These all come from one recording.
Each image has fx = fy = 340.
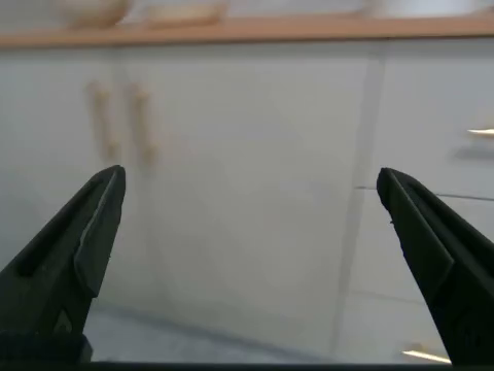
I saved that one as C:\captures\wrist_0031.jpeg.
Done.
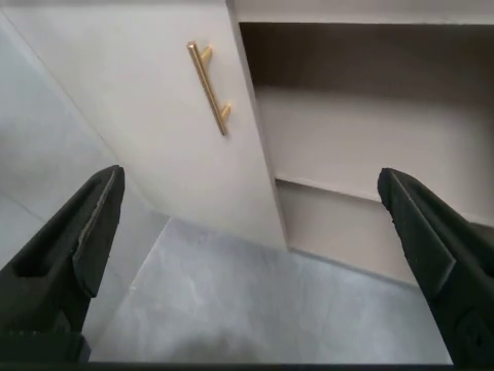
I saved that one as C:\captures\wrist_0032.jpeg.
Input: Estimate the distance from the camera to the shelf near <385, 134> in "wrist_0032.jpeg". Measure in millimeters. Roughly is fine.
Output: 548
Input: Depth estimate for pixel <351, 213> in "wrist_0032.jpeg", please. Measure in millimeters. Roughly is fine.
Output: 745
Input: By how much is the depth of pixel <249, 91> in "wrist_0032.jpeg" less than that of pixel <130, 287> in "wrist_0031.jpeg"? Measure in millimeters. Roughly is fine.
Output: 464
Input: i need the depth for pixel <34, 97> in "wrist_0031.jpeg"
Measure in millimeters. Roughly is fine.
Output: 597
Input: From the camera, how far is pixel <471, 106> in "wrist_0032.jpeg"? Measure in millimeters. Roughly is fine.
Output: 543
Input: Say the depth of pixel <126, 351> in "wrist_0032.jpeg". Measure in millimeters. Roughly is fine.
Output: 904
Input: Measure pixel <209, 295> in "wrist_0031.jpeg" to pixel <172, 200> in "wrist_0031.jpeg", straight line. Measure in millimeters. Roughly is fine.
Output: 274
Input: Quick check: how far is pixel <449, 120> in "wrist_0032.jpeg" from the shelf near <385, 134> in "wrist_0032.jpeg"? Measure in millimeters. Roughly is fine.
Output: 96
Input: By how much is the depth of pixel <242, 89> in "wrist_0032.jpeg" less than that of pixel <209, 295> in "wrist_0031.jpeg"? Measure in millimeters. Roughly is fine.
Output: 405
